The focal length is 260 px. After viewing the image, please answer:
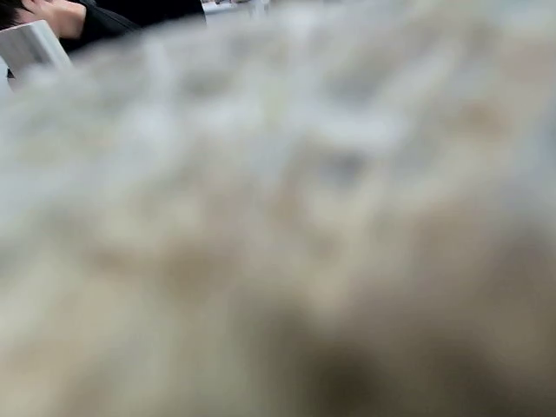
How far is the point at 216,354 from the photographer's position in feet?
0.107

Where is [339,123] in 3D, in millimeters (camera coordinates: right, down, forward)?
(11, -21, 55)

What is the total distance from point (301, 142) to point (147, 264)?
5.0cm

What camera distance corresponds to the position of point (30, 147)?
0.089 metres

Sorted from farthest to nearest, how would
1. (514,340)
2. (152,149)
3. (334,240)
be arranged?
(152,149)
(334,240)
(514,340)

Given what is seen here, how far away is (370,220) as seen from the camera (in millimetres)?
39

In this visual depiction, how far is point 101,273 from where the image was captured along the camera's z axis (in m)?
0.068

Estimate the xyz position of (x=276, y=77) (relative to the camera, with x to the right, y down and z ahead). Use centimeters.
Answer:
(-0.3, -5.0, 9.0)

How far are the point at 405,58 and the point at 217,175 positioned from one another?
5.4 centimetres

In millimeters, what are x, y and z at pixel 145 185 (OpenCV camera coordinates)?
(-41, -11, 77)

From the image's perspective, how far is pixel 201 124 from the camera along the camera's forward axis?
3.14 inches

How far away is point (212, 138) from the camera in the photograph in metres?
0.072

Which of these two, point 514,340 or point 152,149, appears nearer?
point 514,340

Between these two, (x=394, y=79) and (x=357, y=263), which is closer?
(x=357, y=263)

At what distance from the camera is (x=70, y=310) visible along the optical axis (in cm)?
4.9

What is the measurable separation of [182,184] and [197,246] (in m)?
0.026

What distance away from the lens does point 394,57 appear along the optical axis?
66mm

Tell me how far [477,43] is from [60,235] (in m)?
0.122

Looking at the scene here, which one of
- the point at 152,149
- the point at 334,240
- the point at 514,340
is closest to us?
the point at 514,340

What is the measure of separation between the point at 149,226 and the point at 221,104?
1.78 inches

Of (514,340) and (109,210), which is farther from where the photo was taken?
(109,210)

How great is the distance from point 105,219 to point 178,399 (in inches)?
2.73

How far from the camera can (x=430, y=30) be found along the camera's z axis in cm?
6.7
